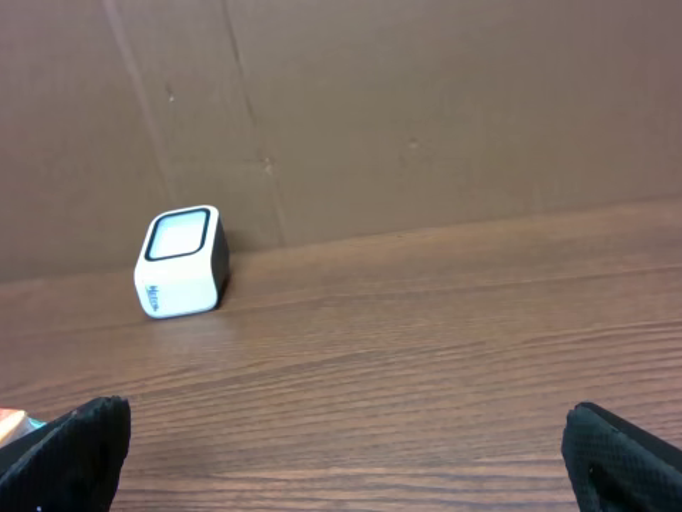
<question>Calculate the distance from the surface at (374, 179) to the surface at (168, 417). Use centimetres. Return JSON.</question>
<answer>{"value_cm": 37.0}</answer>
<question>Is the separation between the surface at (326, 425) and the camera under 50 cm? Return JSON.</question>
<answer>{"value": true}</answer>
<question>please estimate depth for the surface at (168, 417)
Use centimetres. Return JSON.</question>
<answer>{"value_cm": 38.0}</answer>
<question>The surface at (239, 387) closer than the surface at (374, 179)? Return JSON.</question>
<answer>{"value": true}</answer>
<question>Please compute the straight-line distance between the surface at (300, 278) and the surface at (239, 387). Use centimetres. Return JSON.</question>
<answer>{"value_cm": 18.7}</answer>
